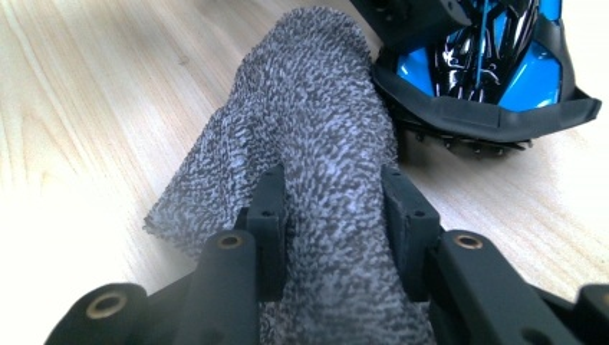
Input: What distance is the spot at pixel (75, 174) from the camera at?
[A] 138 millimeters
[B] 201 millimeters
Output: A
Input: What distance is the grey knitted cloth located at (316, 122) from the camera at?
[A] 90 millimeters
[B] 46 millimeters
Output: A
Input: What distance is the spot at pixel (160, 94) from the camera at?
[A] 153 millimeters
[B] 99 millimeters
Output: A
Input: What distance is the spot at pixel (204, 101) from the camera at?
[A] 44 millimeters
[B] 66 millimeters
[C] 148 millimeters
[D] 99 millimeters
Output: C
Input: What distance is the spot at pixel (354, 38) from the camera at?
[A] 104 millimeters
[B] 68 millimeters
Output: A
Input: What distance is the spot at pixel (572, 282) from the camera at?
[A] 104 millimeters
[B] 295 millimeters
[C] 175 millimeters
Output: A
